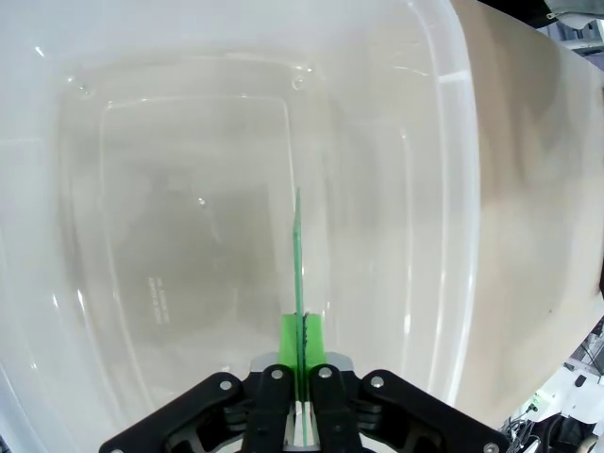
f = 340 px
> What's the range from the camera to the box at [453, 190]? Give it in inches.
~5.8 in
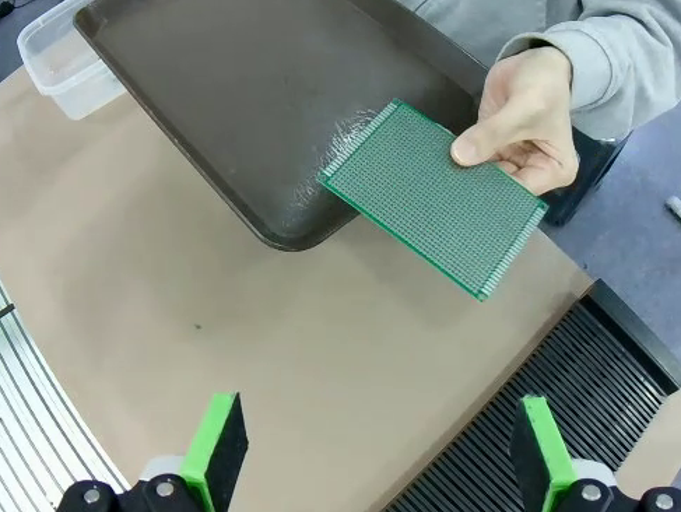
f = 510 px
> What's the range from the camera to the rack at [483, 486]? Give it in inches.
~19.5 in
